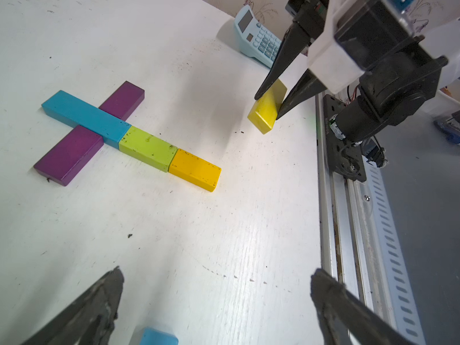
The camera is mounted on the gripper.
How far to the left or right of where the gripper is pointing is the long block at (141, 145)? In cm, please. Around 8.6 centimetres to the left.
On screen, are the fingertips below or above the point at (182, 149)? The fingertips appear below the point at (182, 149) in the shot.
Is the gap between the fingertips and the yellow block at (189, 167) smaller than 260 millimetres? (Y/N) Y
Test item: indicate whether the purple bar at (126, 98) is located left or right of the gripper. It's left for the purple bar at (126, 98).
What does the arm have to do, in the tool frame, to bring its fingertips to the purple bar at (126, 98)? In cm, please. Move 11.7 centimetres to the left, 5.2 centimetres up and 20.2 centimetres forward.
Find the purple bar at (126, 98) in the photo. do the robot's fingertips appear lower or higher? In the photo, the robot's fingertips appear lower than the purple bar at (126, 98).
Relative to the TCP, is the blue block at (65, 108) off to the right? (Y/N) N
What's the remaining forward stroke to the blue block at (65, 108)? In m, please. Close to 0.161 metres.
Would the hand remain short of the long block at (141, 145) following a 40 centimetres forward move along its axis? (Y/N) N
